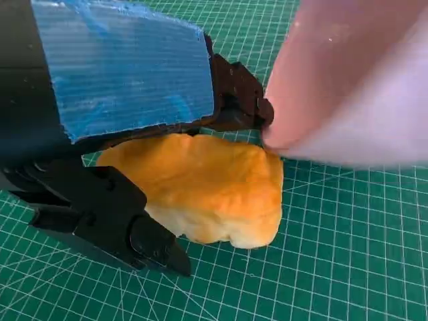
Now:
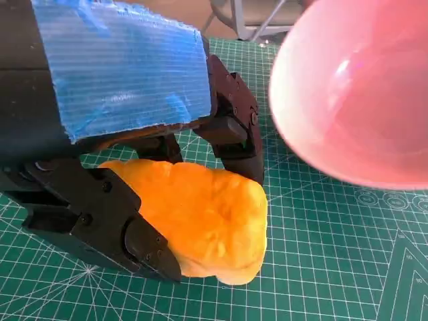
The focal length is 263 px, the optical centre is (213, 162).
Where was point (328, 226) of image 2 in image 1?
[398, 220]
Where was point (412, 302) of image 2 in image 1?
out of view
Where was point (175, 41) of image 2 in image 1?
moved
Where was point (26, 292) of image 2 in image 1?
[65, 247]
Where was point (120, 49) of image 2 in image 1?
on the gripper
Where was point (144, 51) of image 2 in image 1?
on the gripper
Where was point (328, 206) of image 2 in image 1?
[402, 195]
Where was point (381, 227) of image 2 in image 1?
out of view
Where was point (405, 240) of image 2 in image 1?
out of view
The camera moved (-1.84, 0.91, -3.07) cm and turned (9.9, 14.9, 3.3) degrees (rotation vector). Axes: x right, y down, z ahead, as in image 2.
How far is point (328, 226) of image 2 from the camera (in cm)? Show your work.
In image 1: (398, 220)
Lens distortion: small
With the camera's turn undone = (398, 220) rotated by (-9.9, -14.9, -3.3) degrees = (320, 251)
Parallax in y = 251 - 226 = 25 px
Pixels from centre = 251 - 162 = 89 px
Depth = (focal length × move down - pixels from centre × move ahead) / parallax = (263 × 0.91 - 89 × (-3.07)) / 25 = (239.33 - (-273.23)) / 25 = 512.56 / 25 = 20.5 cm
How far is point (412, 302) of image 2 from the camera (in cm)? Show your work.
In image 1: out of view, so can't triangulate
Estimated depth ≈ 17.6 cm
